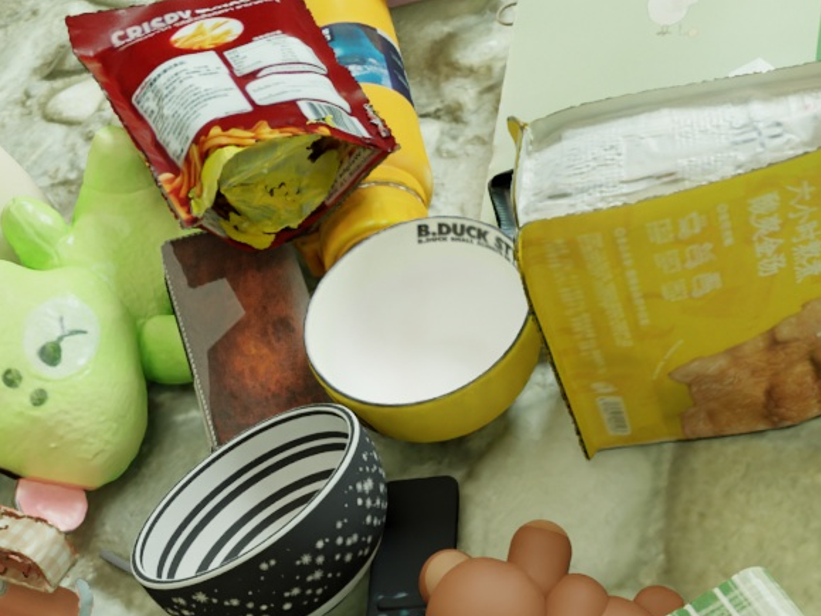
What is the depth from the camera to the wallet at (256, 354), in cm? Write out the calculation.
Edge pixels: (196, 233), (249, 428)
Actual span across the view ≈ 10.4 cm
Apparent span = sqrt((249 - 196)^2 + (428 - 233)^2) = 202 px
Focal length ≈ 1300 px
Depth = focal length * actual span / apparent span = 1300 * 10.4 / 202 = 66.9 cm
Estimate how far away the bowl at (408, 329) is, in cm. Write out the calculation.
Edge pixels: (303, 335), (541, 335)
Actual span across the view ≈ 11.8 cm
Apparent span = 541 - 303 = 238 px
Depth = focal length * actual span / apparent span = 1300 * 11.8 / 238 = 64.5 cm
